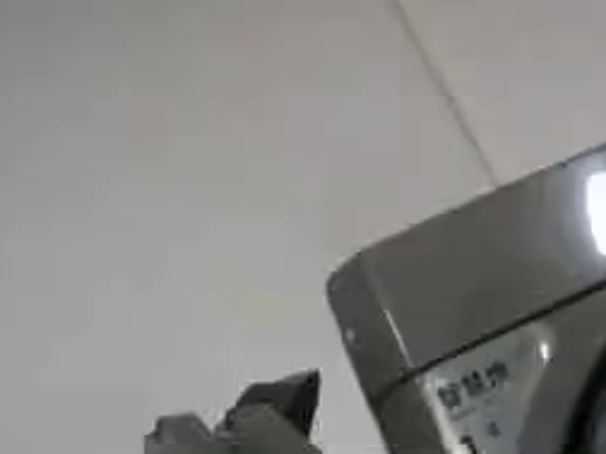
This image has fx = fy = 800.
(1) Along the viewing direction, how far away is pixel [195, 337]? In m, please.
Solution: Approximately 1.59 m
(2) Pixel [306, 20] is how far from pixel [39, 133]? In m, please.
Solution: Approximately 0.69 m
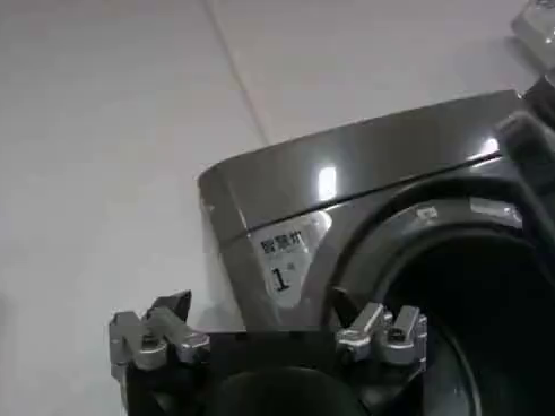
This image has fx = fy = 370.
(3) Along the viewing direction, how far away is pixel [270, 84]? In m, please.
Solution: Approximately 1.84 m
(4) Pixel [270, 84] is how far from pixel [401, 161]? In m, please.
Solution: Approximately 1.32 m
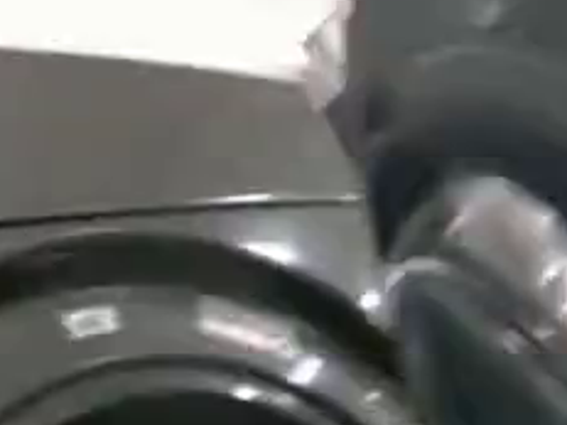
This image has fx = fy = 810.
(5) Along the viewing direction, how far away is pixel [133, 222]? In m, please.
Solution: Approximately 0.51 m
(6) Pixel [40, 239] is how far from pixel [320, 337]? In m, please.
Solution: Approximately 0.20 m
